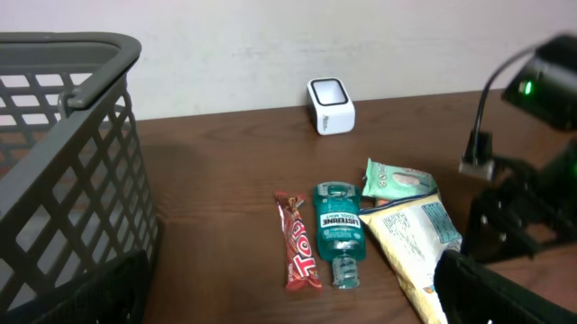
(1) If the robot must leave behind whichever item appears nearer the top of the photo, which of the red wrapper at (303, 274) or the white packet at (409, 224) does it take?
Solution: the red wrapper
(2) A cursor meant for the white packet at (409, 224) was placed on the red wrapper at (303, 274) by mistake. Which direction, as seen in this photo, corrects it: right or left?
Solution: right
